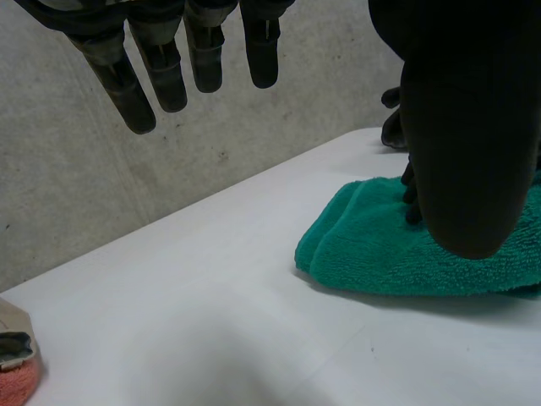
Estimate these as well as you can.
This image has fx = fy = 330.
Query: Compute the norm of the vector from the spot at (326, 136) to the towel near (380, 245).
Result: 0.701 meters
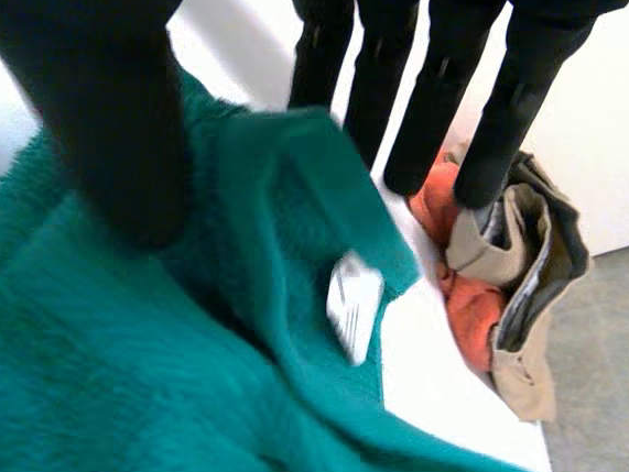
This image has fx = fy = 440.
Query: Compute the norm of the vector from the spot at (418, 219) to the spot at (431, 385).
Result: 0.175 meters
